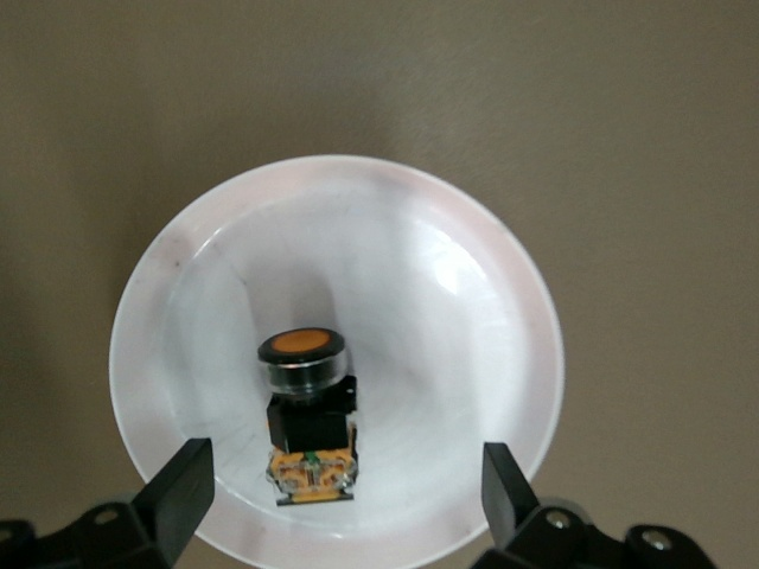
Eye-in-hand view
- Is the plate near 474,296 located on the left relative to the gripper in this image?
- nope
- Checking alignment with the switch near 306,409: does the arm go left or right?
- From what I can see, left.
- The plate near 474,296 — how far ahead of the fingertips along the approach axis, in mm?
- 35 mm or so.
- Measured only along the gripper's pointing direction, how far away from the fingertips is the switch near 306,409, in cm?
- 1.3 cm or so.
